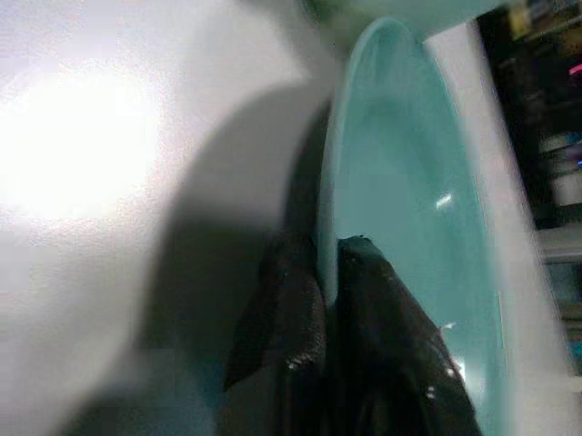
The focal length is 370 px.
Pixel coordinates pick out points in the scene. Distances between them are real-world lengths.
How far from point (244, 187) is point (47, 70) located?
0.053m

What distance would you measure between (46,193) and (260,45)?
0.278 ft

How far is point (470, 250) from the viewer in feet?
0.714

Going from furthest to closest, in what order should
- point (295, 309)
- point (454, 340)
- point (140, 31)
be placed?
point (454, 340), point (140, 31), point (295, 309)

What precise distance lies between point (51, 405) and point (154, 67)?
0.077 metres

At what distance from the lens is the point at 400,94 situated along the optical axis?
16.5 cm

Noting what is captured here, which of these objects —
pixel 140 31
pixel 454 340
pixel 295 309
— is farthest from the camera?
pixel 454 340

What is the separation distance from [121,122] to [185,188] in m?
0.021

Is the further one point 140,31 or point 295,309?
point 140,31

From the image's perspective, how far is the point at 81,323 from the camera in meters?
0.072

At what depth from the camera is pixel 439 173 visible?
8.05 inches

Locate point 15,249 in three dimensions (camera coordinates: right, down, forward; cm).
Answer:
(-5.0, 0.6, 6.6)

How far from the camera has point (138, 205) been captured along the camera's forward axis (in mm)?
84

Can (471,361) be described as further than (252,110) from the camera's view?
Yes

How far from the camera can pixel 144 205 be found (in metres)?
0.085

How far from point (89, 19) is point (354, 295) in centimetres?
8.2

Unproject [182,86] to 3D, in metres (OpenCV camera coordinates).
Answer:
(-0.029, -0.035, 0.098)

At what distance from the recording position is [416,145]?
7.37 inches

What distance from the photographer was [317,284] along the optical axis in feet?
0.234

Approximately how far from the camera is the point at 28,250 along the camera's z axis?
0.222 feet

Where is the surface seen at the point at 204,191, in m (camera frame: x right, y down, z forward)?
(-0.023, -0.007, 0.097)

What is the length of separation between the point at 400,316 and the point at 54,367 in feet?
0.209

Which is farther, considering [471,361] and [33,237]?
[471,361]
